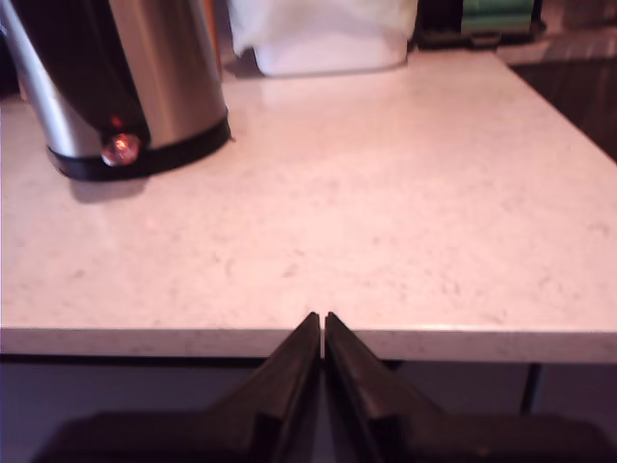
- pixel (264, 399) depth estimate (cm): 8.3
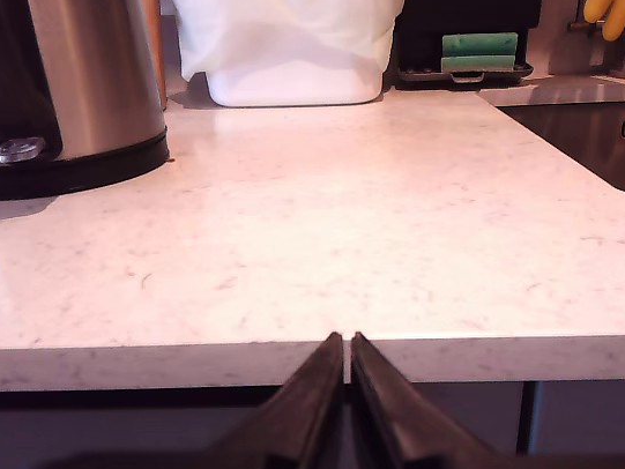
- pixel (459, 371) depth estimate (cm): 17.6
